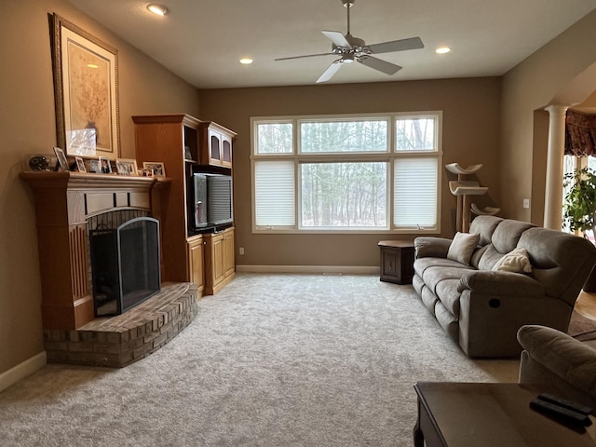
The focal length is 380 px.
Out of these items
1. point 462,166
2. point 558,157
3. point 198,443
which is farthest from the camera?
point 462,166

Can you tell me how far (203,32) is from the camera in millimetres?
3883

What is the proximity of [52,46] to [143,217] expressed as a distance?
165 centimetres

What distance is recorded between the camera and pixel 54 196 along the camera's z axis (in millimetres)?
2877

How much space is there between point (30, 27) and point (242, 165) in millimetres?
3529

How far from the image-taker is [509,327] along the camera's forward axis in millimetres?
2971

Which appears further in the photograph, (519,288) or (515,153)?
(515,153)

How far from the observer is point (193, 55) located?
179 inches

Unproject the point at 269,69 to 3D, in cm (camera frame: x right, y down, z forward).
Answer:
(-38, -207, 511)

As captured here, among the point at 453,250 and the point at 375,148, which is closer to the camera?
the point at 453,250

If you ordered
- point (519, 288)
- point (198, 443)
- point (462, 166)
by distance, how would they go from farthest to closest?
point (462, 166) > point (519, 288) > point (198, 443)

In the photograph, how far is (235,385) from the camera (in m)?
2.64

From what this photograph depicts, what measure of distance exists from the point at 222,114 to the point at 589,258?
5123 millimetres

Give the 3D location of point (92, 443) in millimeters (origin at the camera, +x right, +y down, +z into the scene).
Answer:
(-1092, 1172, 2023)

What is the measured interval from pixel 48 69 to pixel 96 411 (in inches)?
102

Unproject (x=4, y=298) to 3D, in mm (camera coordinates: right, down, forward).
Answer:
(-2053, 524, 2658)

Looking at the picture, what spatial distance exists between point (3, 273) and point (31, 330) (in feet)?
1.72

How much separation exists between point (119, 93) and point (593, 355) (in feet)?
14.3

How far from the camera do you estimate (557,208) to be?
4539mm

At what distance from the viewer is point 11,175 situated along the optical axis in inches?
106

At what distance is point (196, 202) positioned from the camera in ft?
15.2

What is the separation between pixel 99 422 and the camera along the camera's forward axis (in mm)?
2213

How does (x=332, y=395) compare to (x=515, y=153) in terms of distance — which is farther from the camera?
(x=515, y=153)
